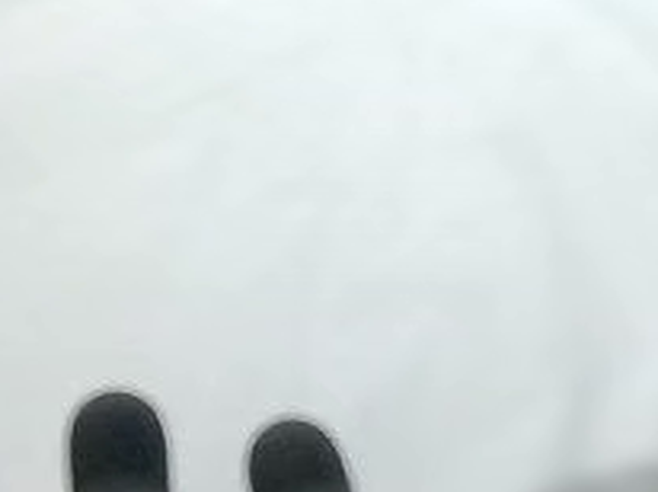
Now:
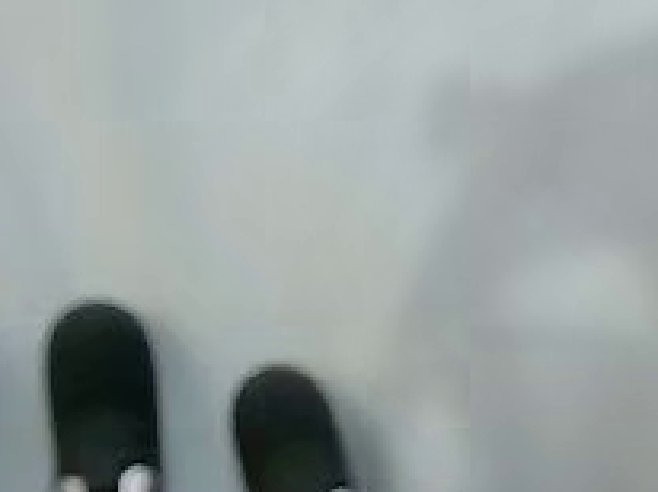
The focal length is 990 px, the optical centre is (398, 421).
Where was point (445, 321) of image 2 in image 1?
out of view
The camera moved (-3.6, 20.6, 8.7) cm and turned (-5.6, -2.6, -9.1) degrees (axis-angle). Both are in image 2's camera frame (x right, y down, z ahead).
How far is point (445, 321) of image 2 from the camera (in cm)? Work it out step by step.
Match in image 1: out of view, so can't triangulate
Depth by eye ≈ 13.3 cm
